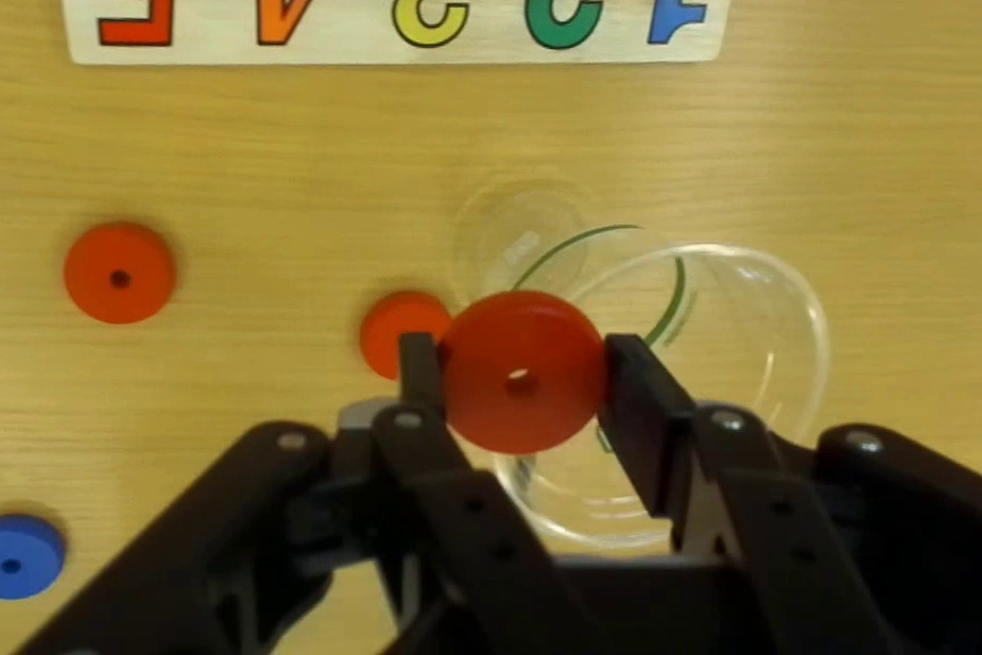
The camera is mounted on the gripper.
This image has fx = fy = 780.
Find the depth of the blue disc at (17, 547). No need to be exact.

Approximately 31cm.

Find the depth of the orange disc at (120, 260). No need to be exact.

Approximately 27cm.

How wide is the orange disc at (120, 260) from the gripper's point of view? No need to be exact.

Approximately 4cm.

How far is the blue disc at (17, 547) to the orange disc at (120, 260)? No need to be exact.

Approximately 13cm.

